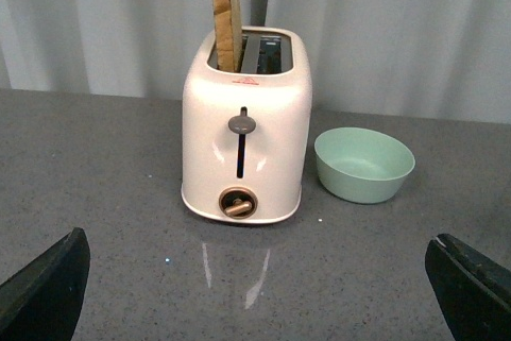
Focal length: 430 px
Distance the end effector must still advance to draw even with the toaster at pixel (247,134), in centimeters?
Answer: approximately 26.7 centimeters
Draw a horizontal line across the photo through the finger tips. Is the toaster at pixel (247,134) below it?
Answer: no
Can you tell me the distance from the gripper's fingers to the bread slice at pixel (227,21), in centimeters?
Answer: approximately 34.9 centimeters
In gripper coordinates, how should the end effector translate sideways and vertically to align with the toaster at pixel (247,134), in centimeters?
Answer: 1.9 centimeters to the right / 10.6 centimeters down
